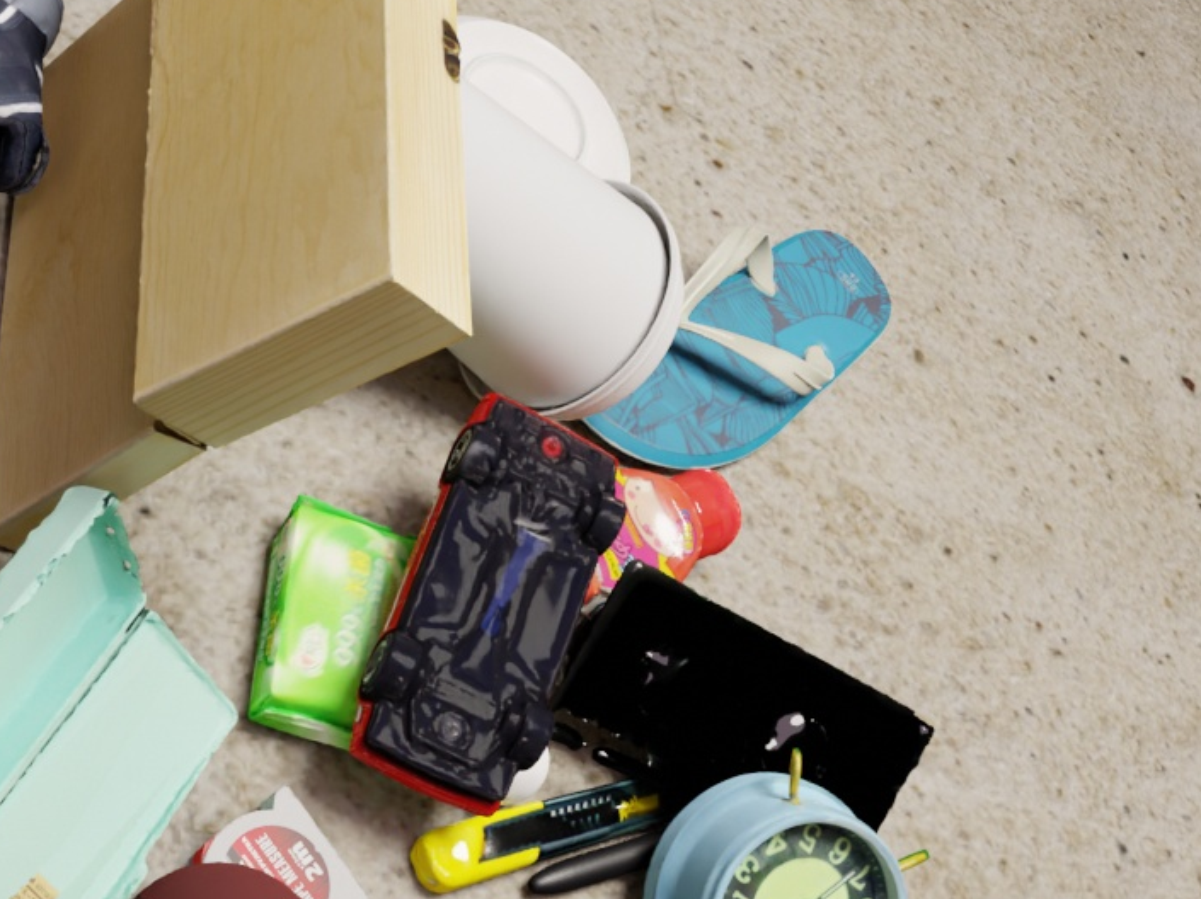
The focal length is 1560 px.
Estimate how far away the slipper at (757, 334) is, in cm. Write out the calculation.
Opposite edges: (849, 240), (632, 459)
True size across the line of sight ≈ 18.0 cm
Size in pixels = √((849 - 632)² + (459 - 240)²) = 308 px
Depth = focal length · true size / size in pixels = 1560 · 18.0 / 308 = 91.2 cm
